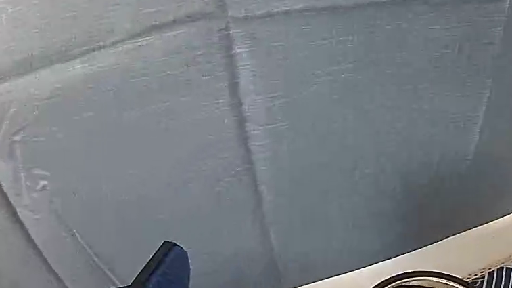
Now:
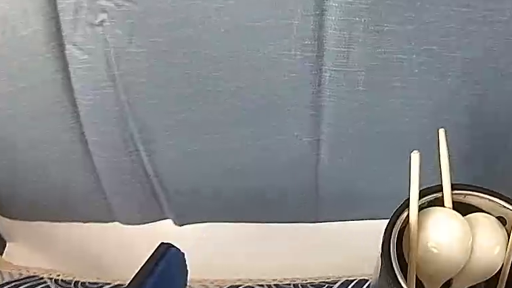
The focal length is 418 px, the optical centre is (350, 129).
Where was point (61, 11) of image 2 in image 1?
[2, 182]
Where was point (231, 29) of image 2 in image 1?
[165, 173]
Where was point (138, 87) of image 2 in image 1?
[95, 232]
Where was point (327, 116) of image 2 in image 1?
[271, 217]
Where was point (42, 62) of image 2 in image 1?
[0, 226]
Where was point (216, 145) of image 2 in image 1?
hidden
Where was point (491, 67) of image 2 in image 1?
[415, 139]
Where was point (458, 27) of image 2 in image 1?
[378, 117]
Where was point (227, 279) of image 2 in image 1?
out of view
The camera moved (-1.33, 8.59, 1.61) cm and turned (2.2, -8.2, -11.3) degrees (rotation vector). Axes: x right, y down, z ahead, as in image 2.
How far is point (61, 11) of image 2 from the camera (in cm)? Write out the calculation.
Match in image 1: (2, 182)
Lens distortion: too large to triangulate
Depth: about 23.6 cm
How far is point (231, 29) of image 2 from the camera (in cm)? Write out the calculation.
Match in image 1: (165, 173)
Lens distortion: too large to triangulate
Depth: about 26.7 cm
